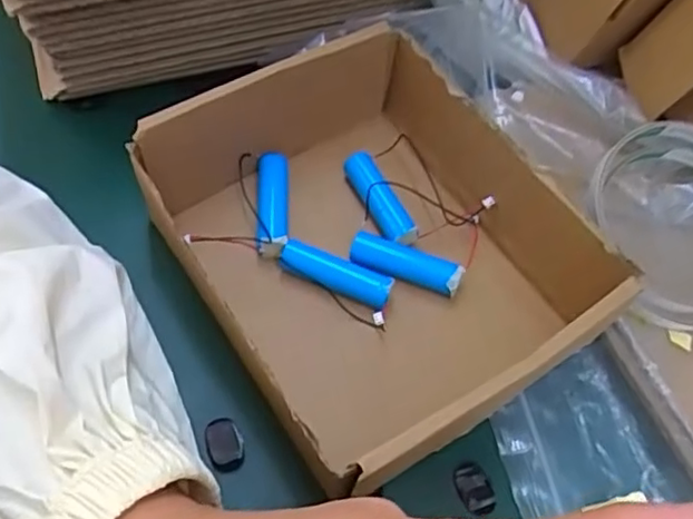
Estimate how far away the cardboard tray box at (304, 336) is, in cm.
29.3
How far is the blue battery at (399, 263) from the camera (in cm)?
30.6
